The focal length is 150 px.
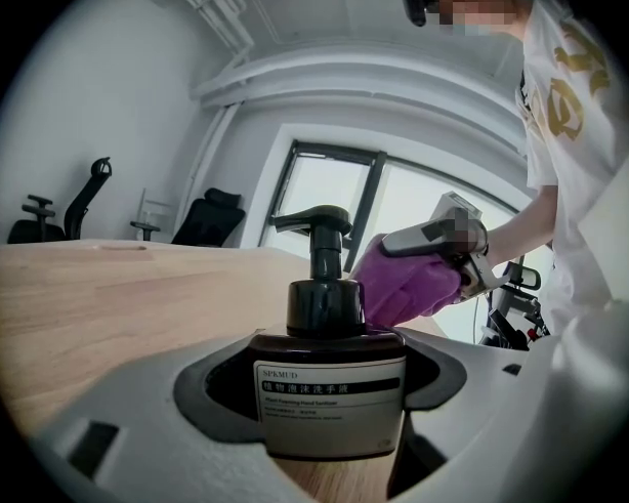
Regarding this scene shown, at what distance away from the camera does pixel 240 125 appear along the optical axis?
1.326 m

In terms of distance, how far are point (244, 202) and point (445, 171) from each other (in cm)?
179.9

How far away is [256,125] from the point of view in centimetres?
125.9

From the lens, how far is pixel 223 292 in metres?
0.223

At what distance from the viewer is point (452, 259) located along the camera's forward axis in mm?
160

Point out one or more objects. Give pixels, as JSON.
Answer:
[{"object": "soap dispenser", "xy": [331, 391]}]

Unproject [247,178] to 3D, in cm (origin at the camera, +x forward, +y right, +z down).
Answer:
(127.4, -60.9, -65.7)

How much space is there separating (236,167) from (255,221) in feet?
1.931

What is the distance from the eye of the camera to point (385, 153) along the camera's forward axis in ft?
3.785

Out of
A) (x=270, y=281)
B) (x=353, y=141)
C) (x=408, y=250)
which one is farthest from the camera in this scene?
(x=353, y=141)

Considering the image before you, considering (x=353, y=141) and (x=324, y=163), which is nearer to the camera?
(x=353, y=141)

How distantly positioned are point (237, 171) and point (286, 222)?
62.57 inches

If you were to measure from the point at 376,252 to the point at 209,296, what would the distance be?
0.231m

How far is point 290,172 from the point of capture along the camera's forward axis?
1467mm

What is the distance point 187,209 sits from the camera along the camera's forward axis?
1256mm

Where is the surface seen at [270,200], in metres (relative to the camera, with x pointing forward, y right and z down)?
(1.461, -0.429, -0.504)

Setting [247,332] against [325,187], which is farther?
[325,187]

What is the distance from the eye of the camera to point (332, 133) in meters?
1.150
